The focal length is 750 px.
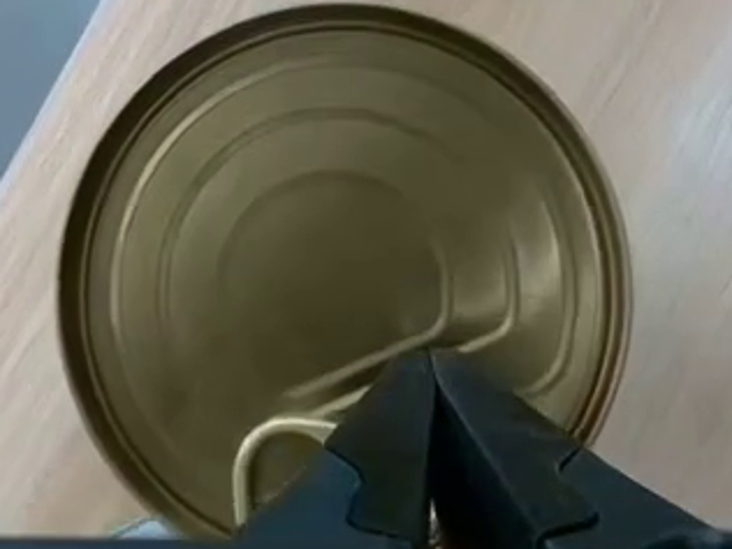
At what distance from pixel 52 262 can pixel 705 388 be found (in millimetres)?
246

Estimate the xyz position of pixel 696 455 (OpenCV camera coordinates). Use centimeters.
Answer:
(13.1, 7.2, 29.9)

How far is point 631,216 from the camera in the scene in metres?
0.303

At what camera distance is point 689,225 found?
0.300 m

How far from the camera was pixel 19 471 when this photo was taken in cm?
18.8

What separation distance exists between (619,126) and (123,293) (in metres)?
0.243

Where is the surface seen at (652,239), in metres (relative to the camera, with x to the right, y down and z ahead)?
(0.115, -0.014, 0.302)

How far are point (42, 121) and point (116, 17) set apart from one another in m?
0.033

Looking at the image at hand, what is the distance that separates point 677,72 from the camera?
0.988 feet

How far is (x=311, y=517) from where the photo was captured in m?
0.061

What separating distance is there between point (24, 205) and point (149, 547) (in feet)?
0.557

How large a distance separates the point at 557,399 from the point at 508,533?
5.2cm

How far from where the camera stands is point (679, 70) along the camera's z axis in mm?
301

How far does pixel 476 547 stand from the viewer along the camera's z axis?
0.260 feet

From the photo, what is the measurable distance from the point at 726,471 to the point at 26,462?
10.00 inches

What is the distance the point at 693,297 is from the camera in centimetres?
29.9

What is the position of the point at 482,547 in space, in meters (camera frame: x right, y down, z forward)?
(0.012, 0.028, 0.076)

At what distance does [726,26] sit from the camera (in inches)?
11.75
